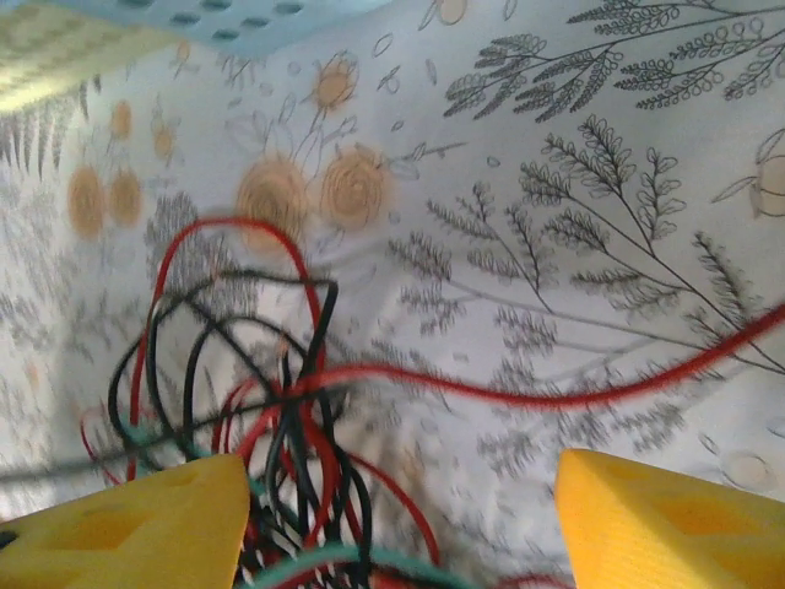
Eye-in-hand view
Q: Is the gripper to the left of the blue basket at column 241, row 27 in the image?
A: no
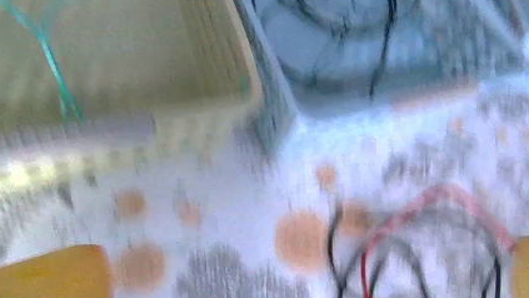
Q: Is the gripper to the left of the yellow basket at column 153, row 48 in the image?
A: no
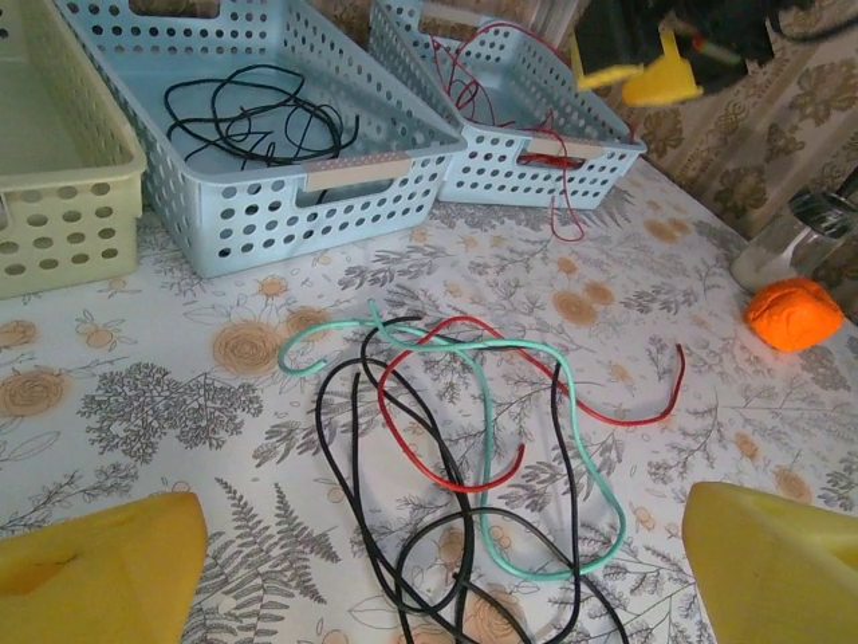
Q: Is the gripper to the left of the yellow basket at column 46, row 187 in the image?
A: no
